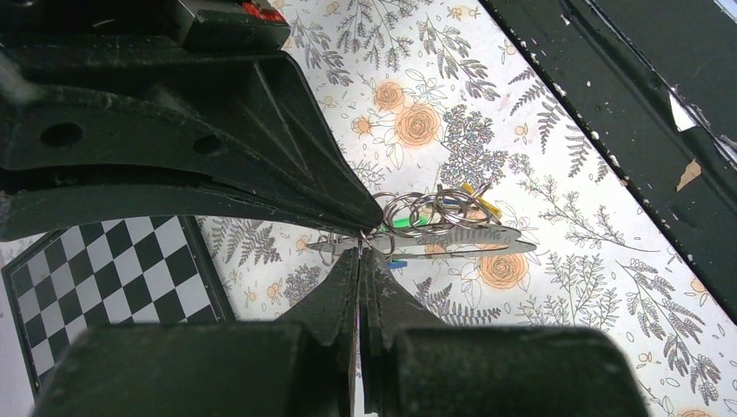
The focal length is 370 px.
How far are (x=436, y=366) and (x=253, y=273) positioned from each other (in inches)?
15.43

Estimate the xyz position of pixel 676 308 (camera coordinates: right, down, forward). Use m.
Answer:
(0.227, 0.072, 0.274)

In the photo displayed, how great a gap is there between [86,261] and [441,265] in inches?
16.87

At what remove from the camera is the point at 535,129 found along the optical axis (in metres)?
0.315

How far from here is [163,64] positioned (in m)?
0.097

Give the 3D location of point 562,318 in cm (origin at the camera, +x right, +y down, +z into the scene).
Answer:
(15.5, 8.5, 29.9)

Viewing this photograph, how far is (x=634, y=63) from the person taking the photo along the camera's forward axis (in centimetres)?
29.3

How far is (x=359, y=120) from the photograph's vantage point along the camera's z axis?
370 millimetres

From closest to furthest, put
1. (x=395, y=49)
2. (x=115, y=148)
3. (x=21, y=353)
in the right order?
(x=115, y=148), (x=395, y=49), (x=21, y=353)

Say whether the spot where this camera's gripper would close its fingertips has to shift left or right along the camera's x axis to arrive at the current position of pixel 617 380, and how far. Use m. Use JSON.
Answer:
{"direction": "right", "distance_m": 0.023}

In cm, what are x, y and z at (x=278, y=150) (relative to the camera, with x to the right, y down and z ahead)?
(-3.3, -2.2, 13.3)

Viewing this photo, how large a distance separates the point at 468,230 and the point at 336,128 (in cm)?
25.4

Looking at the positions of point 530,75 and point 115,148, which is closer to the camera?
point 115,148

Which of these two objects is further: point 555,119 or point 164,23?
point 555,119

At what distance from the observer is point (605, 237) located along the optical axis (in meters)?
0.293

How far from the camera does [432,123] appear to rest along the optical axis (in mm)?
345

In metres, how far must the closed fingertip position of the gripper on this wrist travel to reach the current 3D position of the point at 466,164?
0.212

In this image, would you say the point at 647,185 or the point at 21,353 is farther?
the point at 21,353

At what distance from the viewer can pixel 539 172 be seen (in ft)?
1.024

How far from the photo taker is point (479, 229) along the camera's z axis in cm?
15.2

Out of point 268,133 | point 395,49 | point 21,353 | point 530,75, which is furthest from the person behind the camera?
point 21,353

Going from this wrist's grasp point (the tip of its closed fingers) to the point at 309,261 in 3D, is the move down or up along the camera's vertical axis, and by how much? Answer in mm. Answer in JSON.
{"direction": "down", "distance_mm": 30}

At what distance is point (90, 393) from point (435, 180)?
324mm

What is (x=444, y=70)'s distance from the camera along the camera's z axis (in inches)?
13.59

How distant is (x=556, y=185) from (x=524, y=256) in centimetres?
6.4

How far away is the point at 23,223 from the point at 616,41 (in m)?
0.380

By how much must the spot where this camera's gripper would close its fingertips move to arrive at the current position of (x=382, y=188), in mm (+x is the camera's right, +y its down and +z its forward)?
(14, -42, 207)
